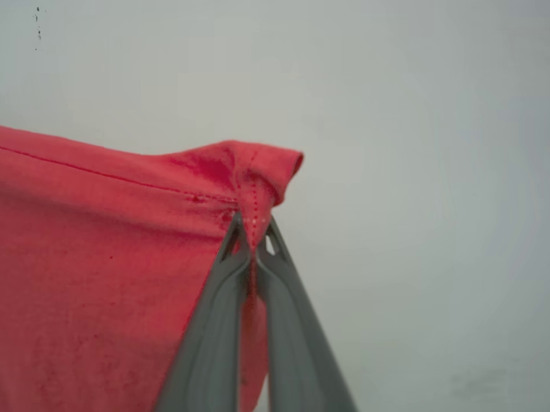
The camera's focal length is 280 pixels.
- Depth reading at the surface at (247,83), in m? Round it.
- 0.38 metres
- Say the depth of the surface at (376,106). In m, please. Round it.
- 0.38 metres
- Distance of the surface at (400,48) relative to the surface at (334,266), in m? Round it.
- 0.31 metres
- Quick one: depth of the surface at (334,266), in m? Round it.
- 0.42 metres
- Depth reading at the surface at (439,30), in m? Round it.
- 0.37 metres
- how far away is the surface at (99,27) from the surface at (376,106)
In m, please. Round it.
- 0.39 metres
